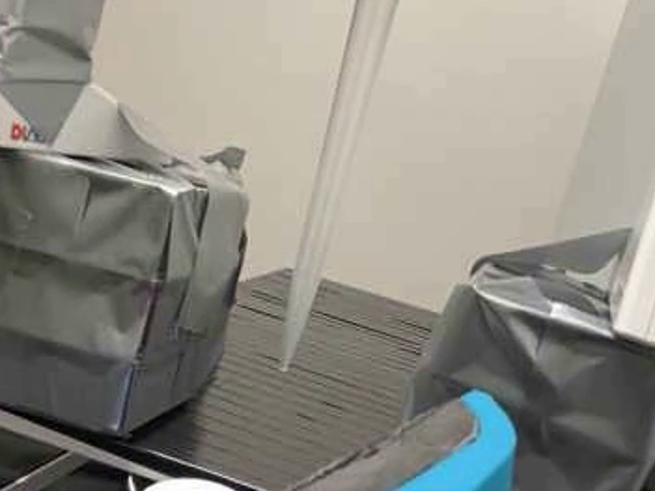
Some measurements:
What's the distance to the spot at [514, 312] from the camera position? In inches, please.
about 11in

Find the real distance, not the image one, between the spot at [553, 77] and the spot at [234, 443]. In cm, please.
about 55cm

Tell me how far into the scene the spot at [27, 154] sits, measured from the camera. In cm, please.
about 36cm

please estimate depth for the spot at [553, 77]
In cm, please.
about 79cm

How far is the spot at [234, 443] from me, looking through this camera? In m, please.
about 0.38m

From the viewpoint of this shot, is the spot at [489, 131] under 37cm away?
nope

